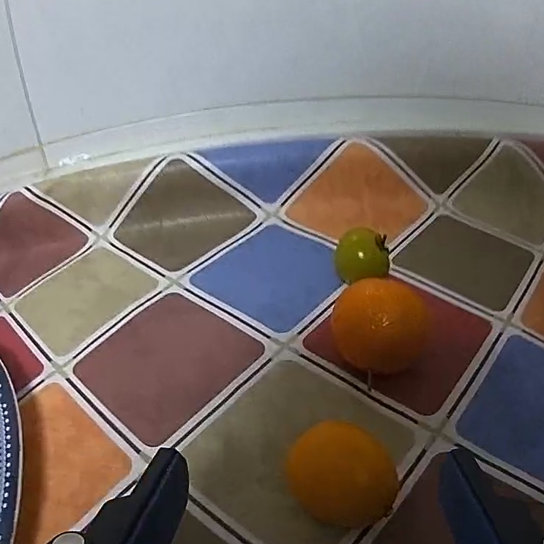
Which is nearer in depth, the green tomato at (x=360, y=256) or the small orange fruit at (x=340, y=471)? The small orange fruit, I think.
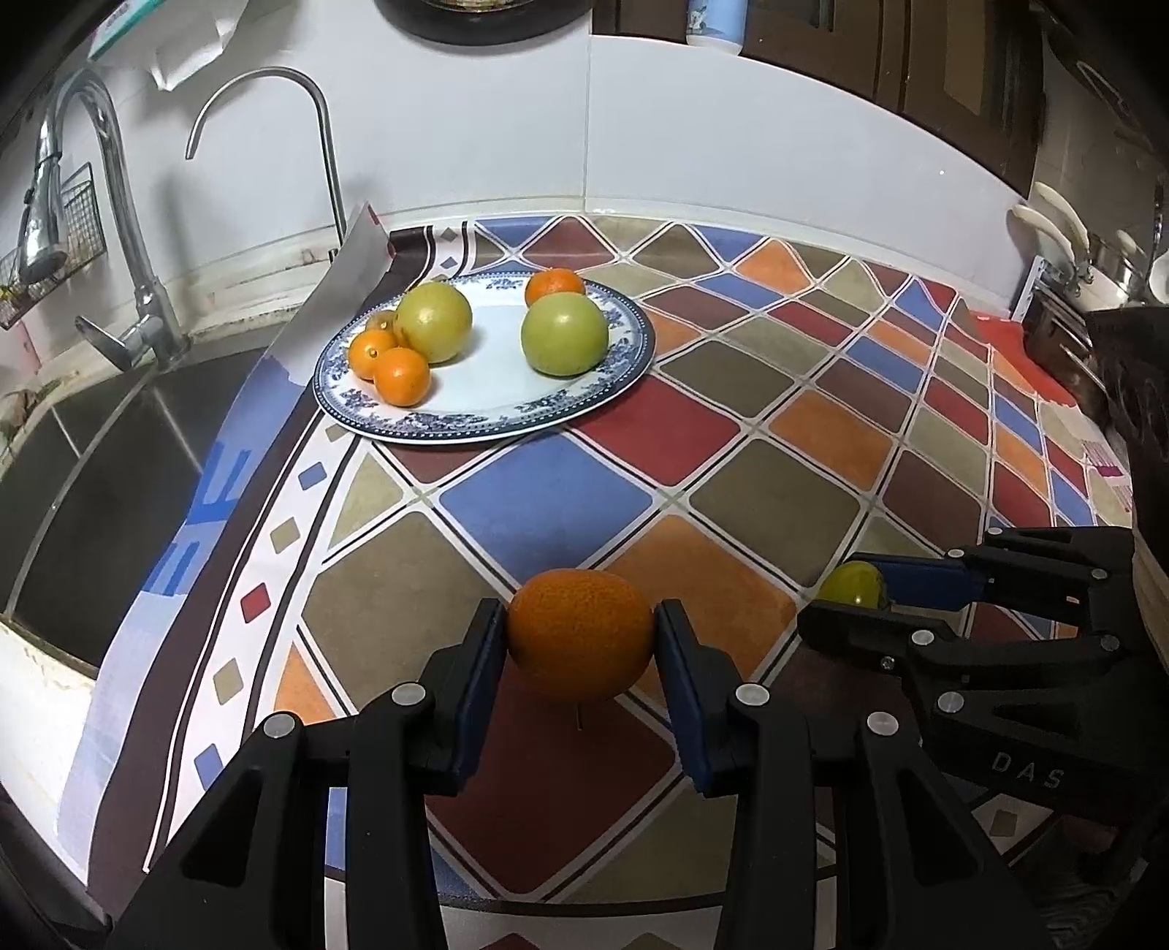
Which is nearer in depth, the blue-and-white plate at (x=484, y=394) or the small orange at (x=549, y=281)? The blue-and-white plate, I think.
